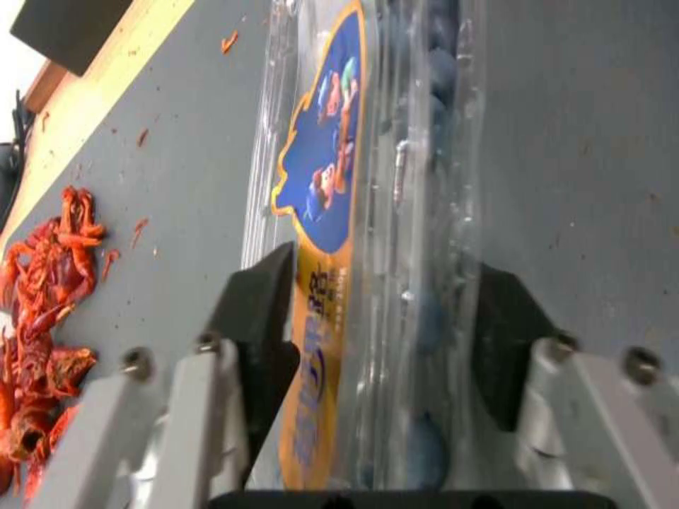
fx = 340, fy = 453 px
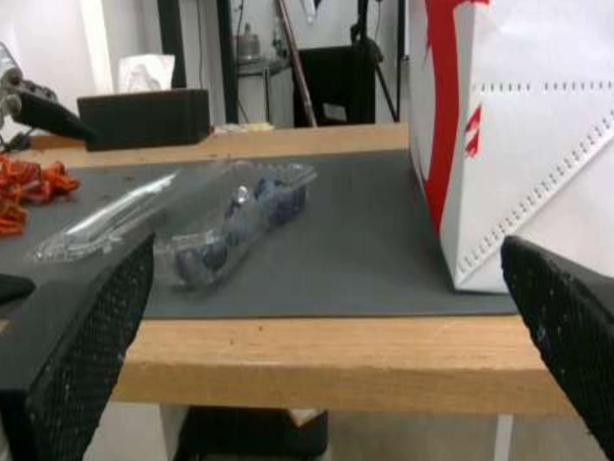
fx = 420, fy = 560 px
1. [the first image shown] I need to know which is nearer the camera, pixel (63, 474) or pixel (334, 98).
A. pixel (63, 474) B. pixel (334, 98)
A
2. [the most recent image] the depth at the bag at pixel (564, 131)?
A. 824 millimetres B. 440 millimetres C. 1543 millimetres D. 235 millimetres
D
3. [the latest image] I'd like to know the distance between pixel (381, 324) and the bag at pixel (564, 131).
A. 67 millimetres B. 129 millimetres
B
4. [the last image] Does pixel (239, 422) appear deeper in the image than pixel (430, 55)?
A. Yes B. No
A
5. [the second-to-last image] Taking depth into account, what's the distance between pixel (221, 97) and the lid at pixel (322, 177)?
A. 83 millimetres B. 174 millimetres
B
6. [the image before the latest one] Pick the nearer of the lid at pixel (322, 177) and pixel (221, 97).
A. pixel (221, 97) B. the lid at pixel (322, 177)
B
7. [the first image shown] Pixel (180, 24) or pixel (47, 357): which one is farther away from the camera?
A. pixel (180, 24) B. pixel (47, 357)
A
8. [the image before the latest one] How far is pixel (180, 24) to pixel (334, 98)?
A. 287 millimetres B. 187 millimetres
A
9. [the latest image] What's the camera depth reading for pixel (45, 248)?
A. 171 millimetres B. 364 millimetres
B
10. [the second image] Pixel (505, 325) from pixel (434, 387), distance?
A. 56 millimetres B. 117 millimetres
A
